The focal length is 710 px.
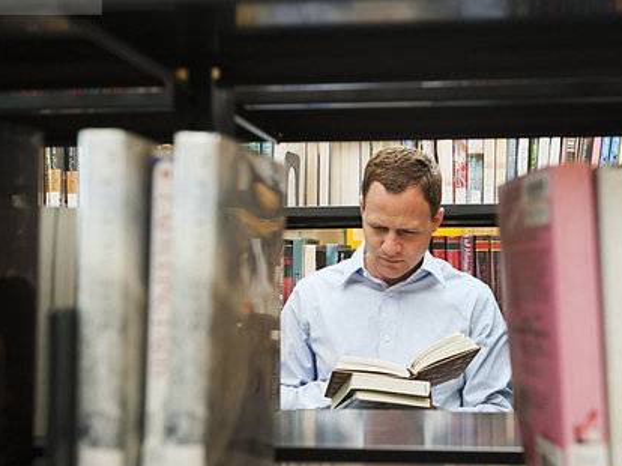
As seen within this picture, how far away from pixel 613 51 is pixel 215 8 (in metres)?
0.41

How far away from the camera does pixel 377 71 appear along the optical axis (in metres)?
0.76

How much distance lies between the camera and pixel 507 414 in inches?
39.7

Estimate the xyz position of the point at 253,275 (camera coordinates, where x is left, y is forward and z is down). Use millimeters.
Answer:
(51, 628, 38)

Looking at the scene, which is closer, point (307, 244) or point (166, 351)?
point (166, 351)

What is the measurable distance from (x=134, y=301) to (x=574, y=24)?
462 millimetres

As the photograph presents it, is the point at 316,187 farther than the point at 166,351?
Yes

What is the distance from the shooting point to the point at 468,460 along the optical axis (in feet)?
2.51

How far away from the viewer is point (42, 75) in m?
0.76

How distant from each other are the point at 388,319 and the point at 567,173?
193 centimetres

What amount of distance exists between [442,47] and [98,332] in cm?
43

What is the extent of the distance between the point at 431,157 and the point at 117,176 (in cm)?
203

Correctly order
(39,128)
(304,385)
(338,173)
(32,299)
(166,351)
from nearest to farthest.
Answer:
1. (166,351)
2. (32,299)
3. (39,128)
4. (304,385)
5. (338,173)

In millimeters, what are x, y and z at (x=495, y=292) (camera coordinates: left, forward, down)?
(-699, 2677, 226)

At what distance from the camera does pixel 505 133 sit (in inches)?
37.8

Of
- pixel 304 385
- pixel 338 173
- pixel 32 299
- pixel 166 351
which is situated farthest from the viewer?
pixel 338 173

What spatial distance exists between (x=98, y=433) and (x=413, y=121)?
56 cm

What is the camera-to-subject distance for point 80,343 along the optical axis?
0.53 meters

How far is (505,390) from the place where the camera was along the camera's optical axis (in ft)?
7.28

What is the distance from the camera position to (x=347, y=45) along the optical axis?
0.72 metres

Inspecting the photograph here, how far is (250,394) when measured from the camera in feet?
2.05

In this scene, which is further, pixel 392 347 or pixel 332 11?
pixel 392 347

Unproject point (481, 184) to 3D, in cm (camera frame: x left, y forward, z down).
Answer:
(-65, 268, -19)
